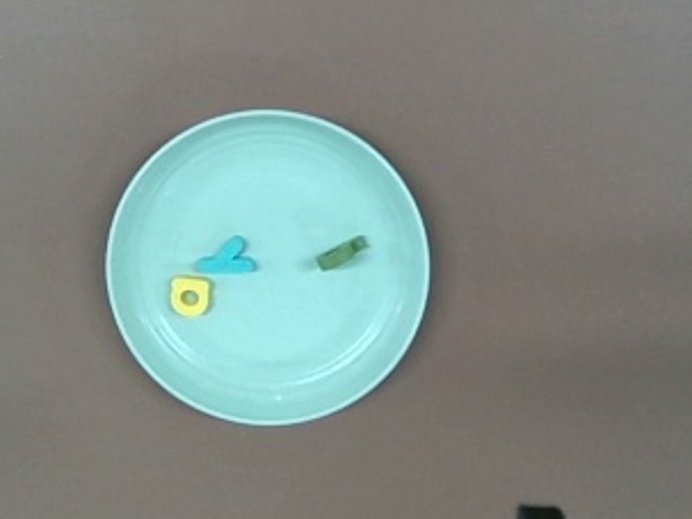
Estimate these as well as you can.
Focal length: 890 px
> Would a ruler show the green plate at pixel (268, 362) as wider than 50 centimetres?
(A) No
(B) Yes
A
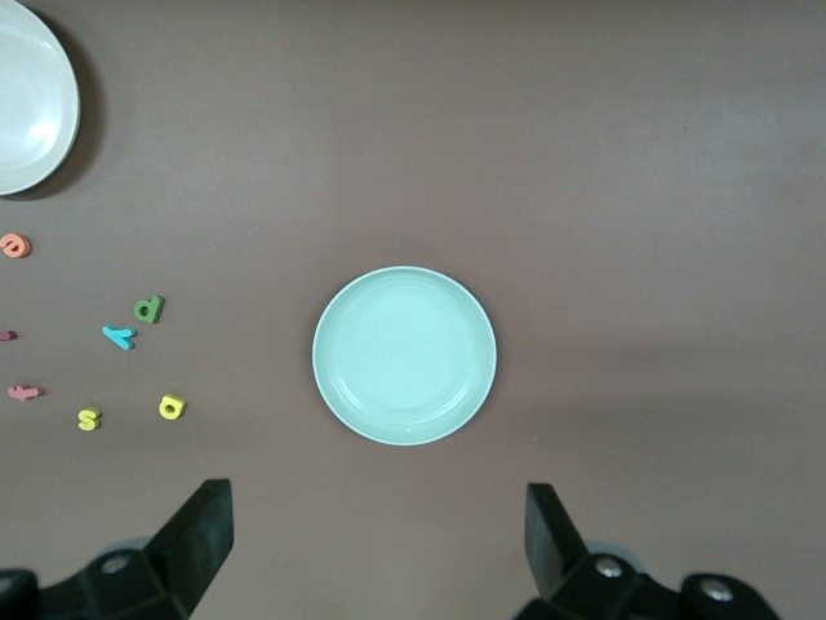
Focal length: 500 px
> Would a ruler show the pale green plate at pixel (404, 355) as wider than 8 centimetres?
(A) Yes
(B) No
A
